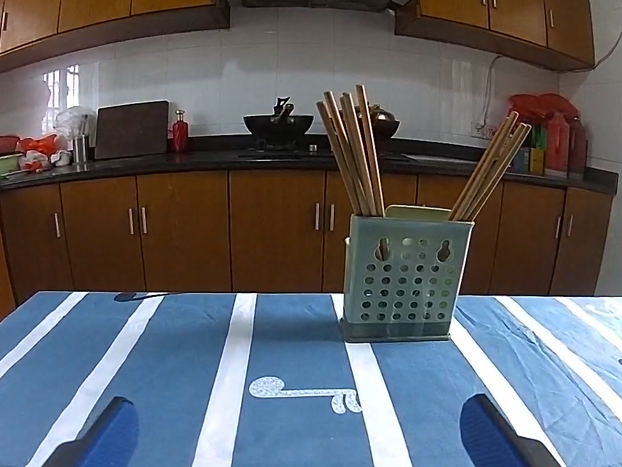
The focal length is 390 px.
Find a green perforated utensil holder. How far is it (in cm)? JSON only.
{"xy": [406, 258], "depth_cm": 39.6}
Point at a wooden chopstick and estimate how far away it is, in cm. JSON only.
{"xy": [328, 125], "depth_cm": 31.6}
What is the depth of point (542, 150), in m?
1.74
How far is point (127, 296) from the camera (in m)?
0.53
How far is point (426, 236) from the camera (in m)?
0.39
